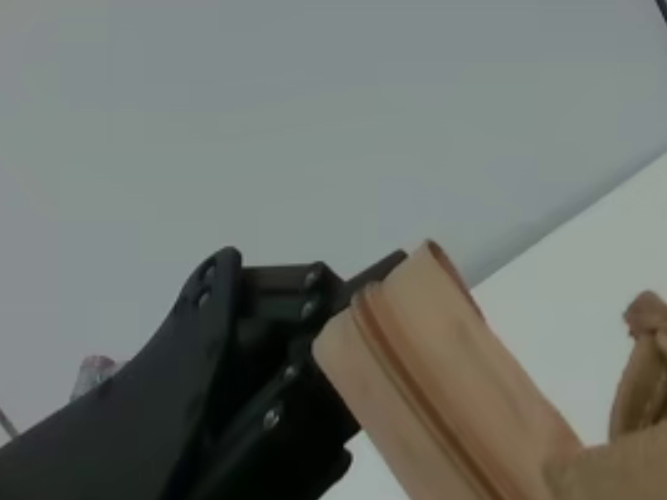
Euclidean the surface at column 660, row 287–the surface at column 227, row 473 = 0.421 m.
additional distance the surface at column 389, row 1 beyond the surface at column 207, row 371 = 0.437 m.
measured depth of the surface at column 227, row 473 = 0.298 m.
range offset the surface at column 660, row 287 behind the surface at column 240, row 309 = 0.343 m.
real distance the surface at column 240, row 309 to the surface at column 382, row 128 = 0.447 m.
distance from the surface at column 207, row 371 to the surface at column 389, row 1 = 0.466 m.
